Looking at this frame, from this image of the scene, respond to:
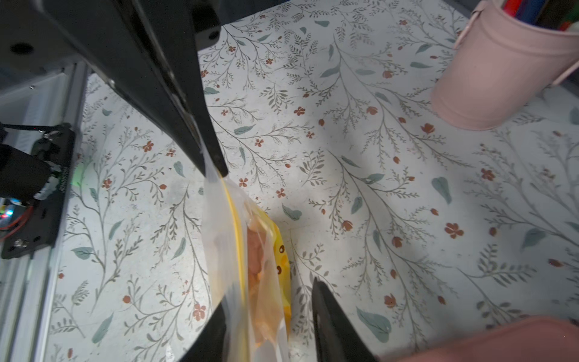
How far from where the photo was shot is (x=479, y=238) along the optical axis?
21.0cm

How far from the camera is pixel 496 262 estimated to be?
0.200m

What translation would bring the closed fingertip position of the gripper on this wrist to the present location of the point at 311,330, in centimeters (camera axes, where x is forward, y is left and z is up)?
(10.3, -3.0, -8.8)

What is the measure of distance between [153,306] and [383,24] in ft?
1.745

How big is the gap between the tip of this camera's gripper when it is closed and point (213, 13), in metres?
0.151

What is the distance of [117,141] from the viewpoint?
0.339 m

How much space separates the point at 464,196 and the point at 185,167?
0.356 meters

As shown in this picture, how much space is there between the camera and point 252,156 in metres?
0.290

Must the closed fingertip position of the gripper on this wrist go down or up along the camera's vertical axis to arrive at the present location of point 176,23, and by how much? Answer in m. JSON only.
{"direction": "up", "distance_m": 0.105}

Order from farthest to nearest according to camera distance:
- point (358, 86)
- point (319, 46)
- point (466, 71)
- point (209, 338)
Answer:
point (319, 46) → point (358, 86) → point (466, 71) → point (209, 338)

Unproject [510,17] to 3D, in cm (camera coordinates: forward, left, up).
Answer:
(17.4, -19.8, 12.9)

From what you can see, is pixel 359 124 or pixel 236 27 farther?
pixel 236 27

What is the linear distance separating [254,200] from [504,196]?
283mm

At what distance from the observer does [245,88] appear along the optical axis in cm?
35.1

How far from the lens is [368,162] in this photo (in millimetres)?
261

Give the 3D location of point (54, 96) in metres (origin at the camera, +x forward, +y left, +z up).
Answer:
(0.420, 0.471, 0.159)

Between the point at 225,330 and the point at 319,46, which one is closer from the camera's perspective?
the point at 225,330

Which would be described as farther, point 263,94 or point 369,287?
point 263,94

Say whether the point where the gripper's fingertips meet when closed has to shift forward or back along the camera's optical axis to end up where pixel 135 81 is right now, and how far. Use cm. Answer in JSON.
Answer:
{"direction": "back", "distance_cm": 2.0}

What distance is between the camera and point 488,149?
0.246m

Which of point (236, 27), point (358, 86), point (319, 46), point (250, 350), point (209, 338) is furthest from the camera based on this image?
point (236, 27)

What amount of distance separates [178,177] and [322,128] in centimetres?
21.8

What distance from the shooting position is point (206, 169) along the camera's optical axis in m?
0.098

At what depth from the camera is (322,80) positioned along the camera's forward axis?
0.332m

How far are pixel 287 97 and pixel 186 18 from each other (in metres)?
0.262

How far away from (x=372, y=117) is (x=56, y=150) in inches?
19.93

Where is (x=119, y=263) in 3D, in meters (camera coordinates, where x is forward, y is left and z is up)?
(0.252, 0.200, -0.099)
